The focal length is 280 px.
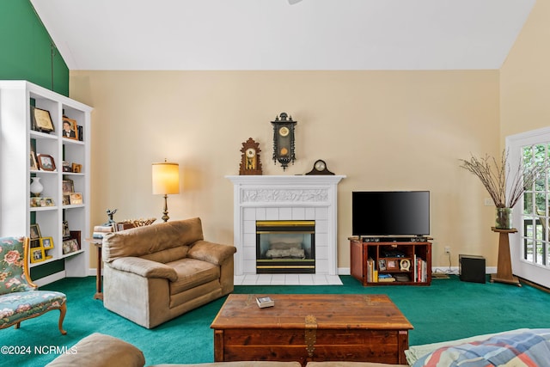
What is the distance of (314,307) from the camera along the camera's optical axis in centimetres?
213

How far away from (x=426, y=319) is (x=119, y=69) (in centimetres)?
502

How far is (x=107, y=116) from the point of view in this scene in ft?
13.6

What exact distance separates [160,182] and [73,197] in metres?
1.28

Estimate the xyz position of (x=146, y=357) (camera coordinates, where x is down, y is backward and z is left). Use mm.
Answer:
(1339, -2156, 986)

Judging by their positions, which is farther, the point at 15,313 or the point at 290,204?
the point at 290,204

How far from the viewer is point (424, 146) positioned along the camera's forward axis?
13.5 feet

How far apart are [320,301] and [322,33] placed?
3294 millimetres

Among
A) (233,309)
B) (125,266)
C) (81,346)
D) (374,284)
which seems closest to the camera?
(81,346)

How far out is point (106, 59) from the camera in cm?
402

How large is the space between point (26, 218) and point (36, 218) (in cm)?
52

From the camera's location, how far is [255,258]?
4.07 m

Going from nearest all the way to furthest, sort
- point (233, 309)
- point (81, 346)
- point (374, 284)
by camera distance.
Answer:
point (81, 346) → point (233, 309) → point (374, 284)

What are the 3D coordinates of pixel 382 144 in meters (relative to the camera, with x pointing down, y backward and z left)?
(-0.57, -4.14, -1.59)

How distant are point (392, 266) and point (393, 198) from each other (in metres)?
0.90

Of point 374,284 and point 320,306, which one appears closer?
point 320,306

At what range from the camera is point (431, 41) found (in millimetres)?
3822

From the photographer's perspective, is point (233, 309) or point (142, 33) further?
point (142, 33)

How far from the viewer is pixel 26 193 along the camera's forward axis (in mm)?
3113

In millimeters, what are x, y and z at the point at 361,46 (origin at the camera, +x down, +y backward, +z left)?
(-1886, -3879, -1192)

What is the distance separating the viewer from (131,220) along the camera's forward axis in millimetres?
4027

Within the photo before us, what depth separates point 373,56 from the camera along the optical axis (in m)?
3.98

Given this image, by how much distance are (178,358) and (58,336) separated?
3.90 ft
